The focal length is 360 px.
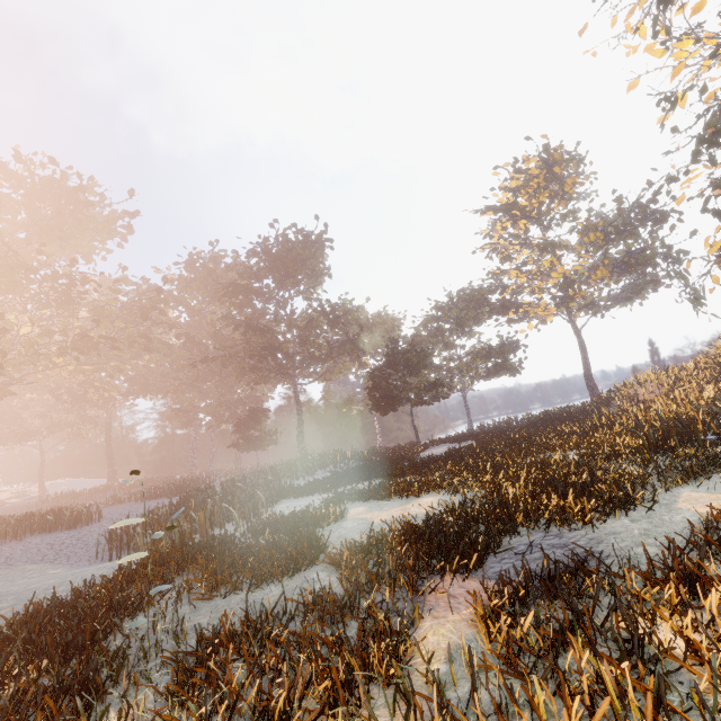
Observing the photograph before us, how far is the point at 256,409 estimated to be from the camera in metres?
43.9

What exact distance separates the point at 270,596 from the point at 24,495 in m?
73.1

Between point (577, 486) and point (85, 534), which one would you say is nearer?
point (577, 486)

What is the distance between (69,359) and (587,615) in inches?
1999

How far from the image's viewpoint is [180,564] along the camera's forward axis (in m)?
7.87

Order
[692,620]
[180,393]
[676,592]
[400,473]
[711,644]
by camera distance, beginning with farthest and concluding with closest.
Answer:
[180,393]
[400,473]
[676,592]
[692,620]
[711,644]

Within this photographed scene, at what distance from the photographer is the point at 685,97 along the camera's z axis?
2447 cm

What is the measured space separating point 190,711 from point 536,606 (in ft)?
11.6

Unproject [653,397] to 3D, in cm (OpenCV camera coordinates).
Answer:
(2076, 259, 2550)

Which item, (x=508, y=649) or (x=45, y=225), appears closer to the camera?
(x=508, y=649)

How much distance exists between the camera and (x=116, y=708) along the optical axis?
3.84m

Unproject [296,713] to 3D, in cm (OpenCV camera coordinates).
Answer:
(-56, 313, 320)

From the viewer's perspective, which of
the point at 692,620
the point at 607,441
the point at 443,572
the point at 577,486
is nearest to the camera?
the point at 692,620

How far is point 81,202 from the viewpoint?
35.8m

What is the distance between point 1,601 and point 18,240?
38622 mm

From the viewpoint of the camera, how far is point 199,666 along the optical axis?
418cm

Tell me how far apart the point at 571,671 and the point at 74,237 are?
165 ft

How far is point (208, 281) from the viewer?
5491cm

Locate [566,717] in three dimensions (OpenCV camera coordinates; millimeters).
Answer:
(1263, 2191, 2215)

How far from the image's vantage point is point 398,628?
4047mm

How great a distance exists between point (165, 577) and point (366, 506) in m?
5.69

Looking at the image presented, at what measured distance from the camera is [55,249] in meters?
38.1
